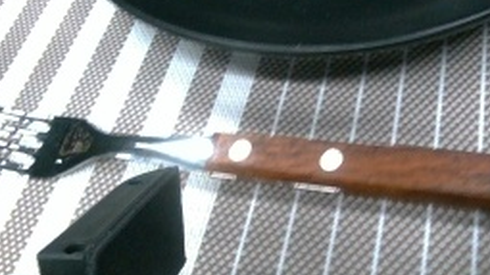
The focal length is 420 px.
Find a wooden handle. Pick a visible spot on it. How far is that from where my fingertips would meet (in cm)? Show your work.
Where the fingertips would meet: at (339, 197), depth ~ 11.2 cm
Wooden handle: at (396, 172), depth ~ 11.4 cm
Forward = object depth - fingertip depth = 11.4 - 11.2 = 0.2 cm
Right of the fingertips ~ 1.6 cm
Down from the fingertips ~ -0.7 cm
Distance = sqrt(forward**2 + right**2 + down**2) = sqrt(0.2**2 + 1.6**2 + (-0.7)**2) = 1.8 cm
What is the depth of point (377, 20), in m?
0.128
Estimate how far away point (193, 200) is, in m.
0.129
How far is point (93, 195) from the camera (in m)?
0.135
